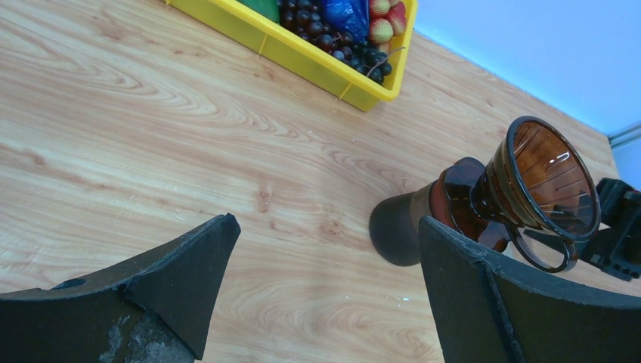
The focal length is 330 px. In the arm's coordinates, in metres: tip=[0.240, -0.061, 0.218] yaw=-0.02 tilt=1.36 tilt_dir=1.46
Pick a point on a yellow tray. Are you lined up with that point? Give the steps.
Yellow tray: at (261, 34)
Spot straight below the gripper: (240, 286)
Error right in the image ~ -0.020 m (measured in the arm's xy plane; from this camera angle, the point appears right of the landing spot)
Error up in the image ~ 0.299 m
Image right, in the arm's axes = (cos(yaw), sin(yaw)) = (cos(-0.02), sin(-0.02)) = (1.000, -0.020)
Image up, in the arm's axes = (-sin(yaw), cos(yaw)) = (0.020, 1.000)
Move = error right * image right + error up * image up = -0.020 * (1.000, -0.020) + 0.299 * (0.020, 1.000) = (-0.014, 0.299) m
Goal = tip + move = (0.240, -0.061) + (-0.014, 0.299) = (0.226, 0.238) m
Length of the move = sqrt((-0.014)**2 + 0.299**2) = 0.299 m
Lined up (within 0.02 m)? 0.299 >= 0.02, so no
